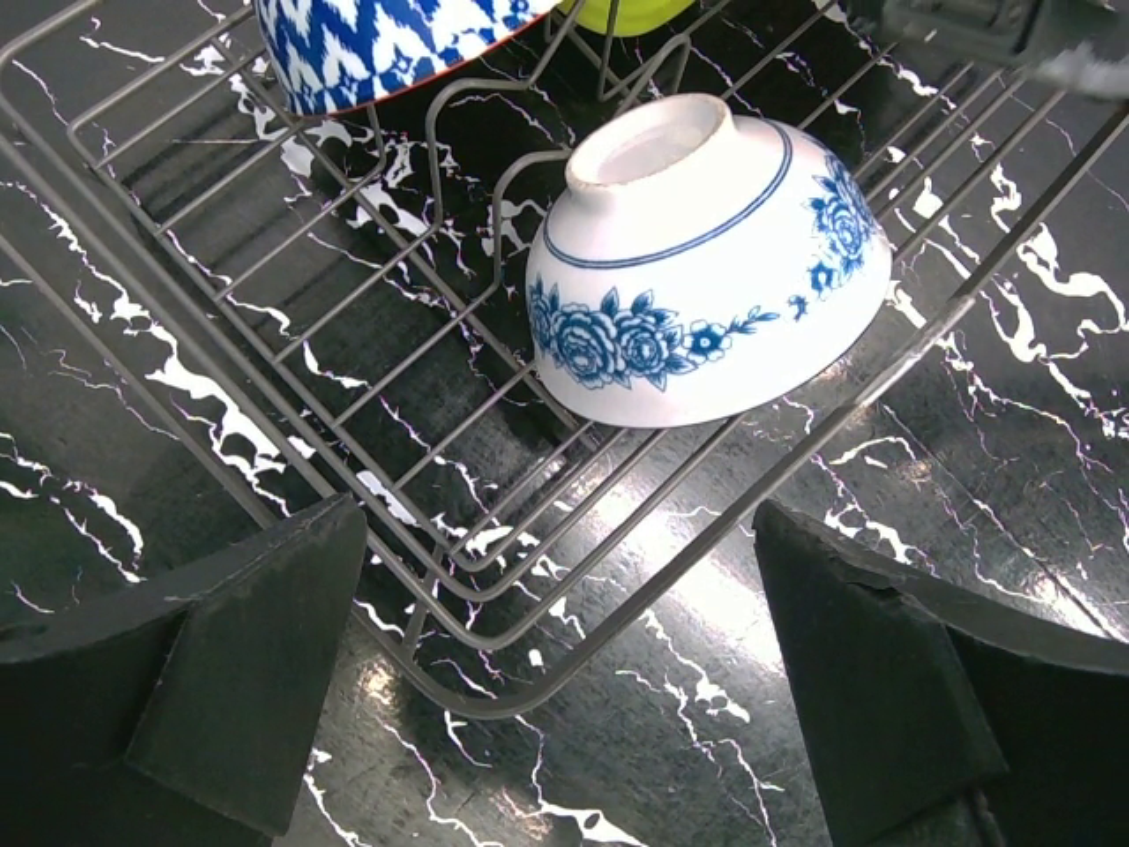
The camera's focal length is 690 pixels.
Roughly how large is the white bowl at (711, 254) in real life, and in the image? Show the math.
Real size ≈ 10.1 cm
Edge pixels: (535, 347), (847, 174)
Apparent size = √((847 − 535)² + (347 − 174)²) = 357 px
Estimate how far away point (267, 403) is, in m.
0.256
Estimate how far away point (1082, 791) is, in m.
0.060
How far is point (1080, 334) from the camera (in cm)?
32.5
